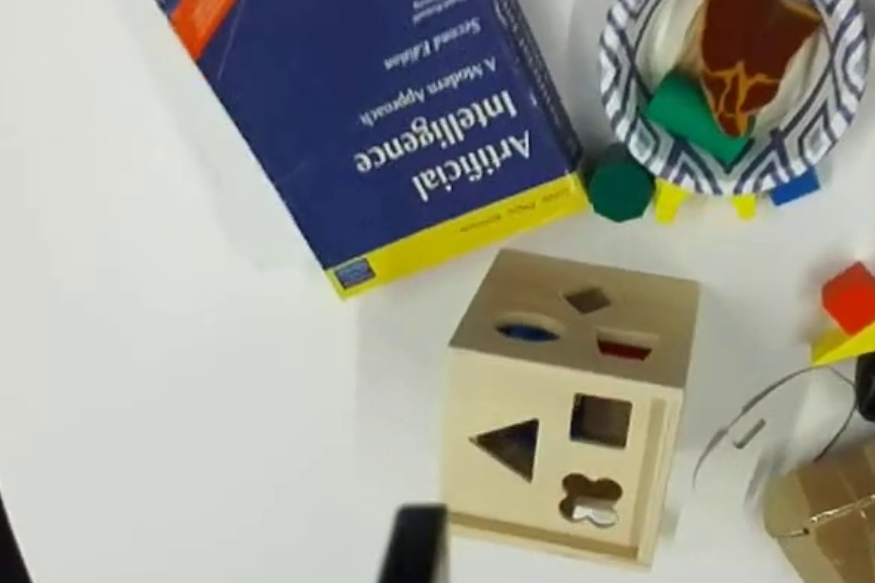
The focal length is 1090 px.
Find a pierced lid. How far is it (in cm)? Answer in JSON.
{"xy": [551, 450], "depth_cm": 66.8}
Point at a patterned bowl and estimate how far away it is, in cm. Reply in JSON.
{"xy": [846, 49], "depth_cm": 59.8}
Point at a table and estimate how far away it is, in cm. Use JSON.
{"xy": [242, 481], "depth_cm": 89.9}
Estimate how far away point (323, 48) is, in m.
0.642
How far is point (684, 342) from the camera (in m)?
0.674
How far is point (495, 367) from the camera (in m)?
0.643
